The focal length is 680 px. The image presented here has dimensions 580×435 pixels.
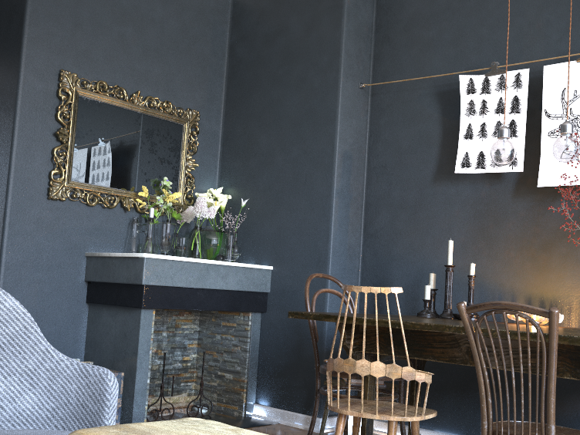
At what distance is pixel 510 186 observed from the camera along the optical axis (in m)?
3.71

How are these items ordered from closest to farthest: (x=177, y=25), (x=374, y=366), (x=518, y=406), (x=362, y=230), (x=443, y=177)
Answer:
1. (x=374, y=366)
2. (x=518, y=406)
3. (x=443, y=177)
4. (x=362, y=230)
5. (x=177, y=25)

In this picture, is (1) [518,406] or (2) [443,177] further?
(2) [443,177]

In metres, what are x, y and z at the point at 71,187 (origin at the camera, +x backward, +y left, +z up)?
(-4.07, 1.29, 0.18)

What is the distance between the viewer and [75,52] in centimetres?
416

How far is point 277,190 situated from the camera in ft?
14.8

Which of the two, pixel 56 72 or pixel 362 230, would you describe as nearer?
pixel 56 72

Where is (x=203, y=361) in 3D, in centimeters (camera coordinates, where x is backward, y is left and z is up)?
(-427, 54, -90)

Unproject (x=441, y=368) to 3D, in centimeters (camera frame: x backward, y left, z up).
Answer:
(-385, -86, -86)

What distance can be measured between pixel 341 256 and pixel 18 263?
1.87 meters

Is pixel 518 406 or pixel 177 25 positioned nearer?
pixel 518 406

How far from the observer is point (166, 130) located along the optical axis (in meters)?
4.60

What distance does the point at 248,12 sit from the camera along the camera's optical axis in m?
4.94

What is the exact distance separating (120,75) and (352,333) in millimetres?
2606

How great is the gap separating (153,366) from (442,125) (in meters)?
2.38

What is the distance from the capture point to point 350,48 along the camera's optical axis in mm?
4332

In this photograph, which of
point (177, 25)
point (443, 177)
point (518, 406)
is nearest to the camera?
point (518, 406)

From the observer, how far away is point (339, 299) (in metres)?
4.18

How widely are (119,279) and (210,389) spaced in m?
1.12

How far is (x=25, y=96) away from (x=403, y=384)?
8.60 feet

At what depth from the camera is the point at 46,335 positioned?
156 inches

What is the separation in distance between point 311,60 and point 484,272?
5.77ft

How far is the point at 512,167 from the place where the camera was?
3.61 metres
